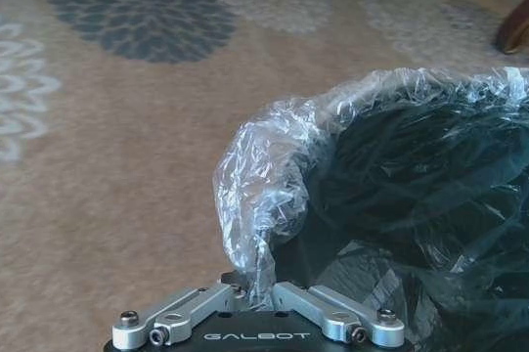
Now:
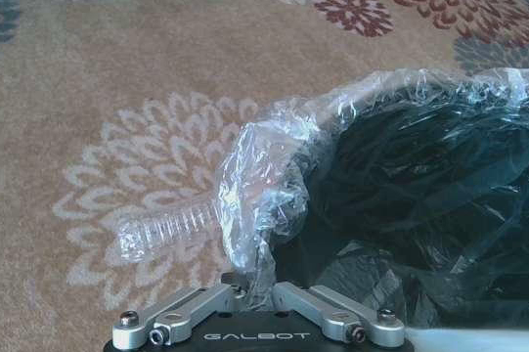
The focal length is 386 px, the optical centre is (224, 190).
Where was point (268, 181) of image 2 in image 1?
moved
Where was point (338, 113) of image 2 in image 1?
moved
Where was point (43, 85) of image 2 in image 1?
[244, 88]
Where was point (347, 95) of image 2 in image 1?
moved
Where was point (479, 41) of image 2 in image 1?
out of view
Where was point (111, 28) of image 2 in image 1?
[302, 59]
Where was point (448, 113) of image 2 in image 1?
moved
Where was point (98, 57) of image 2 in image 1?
[289, 79]
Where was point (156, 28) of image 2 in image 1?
[338, 69]
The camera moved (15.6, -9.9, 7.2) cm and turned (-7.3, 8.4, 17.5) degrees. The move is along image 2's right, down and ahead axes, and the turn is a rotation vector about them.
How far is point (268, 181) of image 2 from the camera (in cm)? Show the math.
Match in image 1: it moved, so can't triangulate
Depth by eye ≈ 17.2 cm
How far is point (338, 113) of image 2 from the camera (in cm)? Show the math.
Match in image 1: it moved, so can't triangulate
Depth by eye ≈ 18.2 cm
